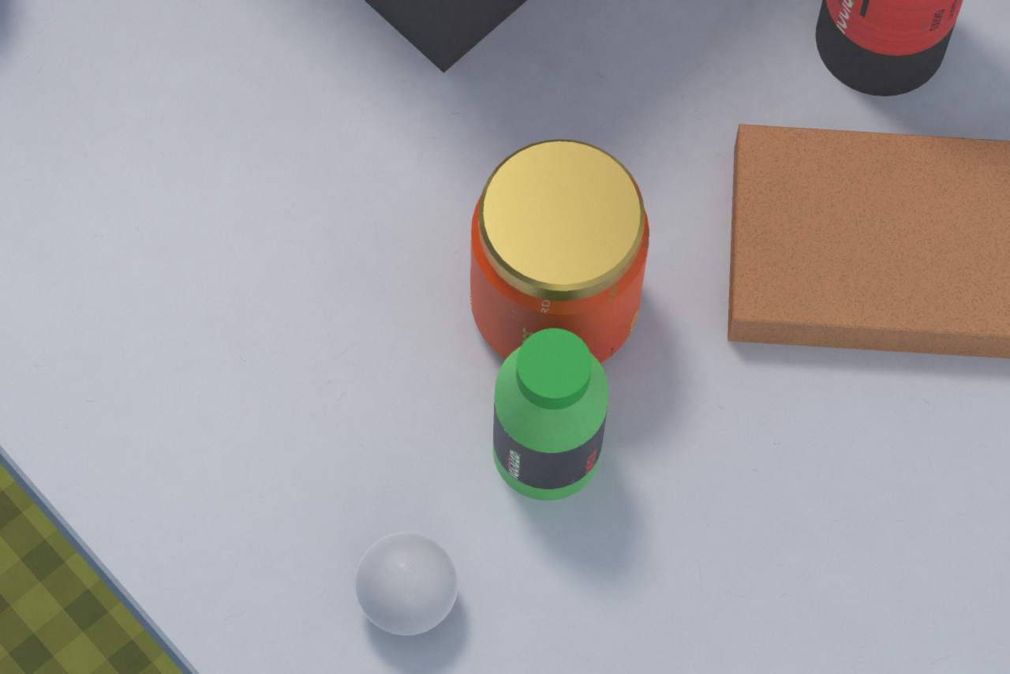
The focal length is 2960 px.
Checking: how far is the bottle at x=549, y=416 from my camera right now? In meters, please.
1.19 m.
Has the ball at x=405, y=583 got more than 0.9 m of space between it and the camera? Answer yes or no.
Yes.
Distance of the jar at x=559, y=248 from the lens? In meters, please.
1.21 m.
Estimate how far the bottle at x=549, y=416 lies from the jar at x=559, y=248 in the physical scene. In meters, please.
0.07 m.
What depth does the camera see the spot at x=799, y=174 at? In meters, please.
1.30 m.
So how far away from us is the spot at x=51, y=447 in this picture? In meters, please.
1.27 m.
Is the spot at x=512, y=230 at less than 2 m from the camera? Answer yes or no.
Yes.
